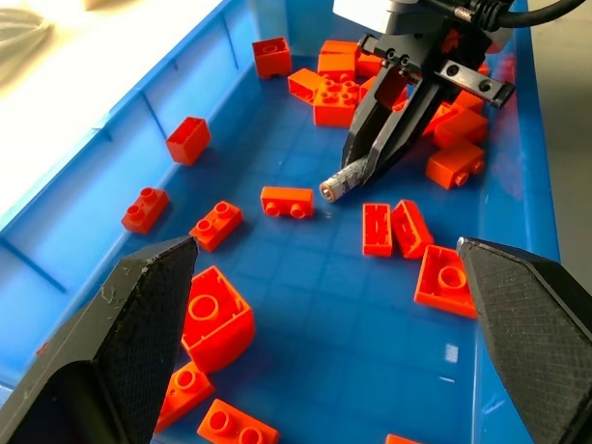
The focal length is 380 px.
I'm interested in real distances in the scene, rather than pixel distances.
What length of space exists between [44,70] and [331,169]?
331 mm

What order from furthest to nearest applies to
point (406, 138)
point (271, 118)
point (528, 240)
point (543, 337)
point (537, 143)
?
point (271, 118) → point (406, 138) → point (537, 143) → point (528, 240) → point (543, 337)

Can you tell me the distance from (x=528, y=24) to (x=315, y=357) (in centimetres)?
16.1

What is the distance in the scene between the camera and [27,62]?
1.276 ft

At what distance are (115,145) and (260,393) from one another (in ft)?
0.506

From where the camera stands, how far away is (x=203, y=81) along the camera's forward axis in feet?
0.899

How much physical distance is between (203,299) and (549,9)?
17.4cm

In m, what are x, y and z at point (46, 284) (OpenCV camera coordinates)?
(-0.118, 0.030, 0.177)

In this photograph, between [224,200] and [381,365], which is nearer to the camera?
[381,365]

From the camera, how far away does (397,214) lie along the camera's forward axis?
0.648ft

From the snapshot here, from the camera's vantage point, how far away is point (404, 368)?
0.158m

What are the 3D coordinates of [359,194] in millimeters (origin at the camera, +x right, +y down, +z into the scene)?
(36, -16, 219)

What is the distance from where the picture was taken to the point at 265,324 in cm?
17.6

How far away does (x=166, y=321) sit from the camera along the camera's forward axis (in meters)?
0.076

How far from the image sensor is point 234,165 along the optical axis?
9.85 inches

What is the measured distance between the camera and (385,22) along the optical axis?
152mm

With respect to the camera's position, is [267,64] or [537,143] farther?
[267,64]

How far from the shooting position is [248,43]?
321 millimetres

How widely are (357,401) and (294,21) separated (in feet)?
0.961

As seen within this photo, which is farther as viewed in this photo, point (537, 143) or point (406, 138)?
point (406, 138)

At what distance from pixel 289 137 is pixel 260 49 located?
10.2 cm

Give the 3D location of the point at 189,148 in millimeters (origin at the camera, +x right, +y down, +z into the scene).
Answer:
(-69, -48, 246)

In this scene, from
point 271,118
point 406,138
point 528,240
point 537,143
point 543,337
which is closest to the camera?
point 543,337
